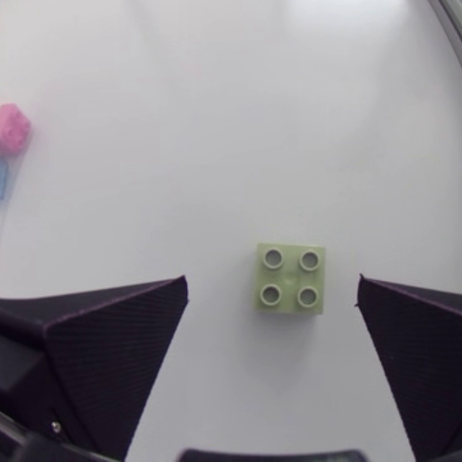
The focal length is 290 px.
need width of the green brick near (290,265)
A rough figure will do. Spell it out.

thirty millimetres

camera to the green brick near (290,265) distance pls
A rough figure will do. Spell it out.

one hundred twenty-eight millimetres

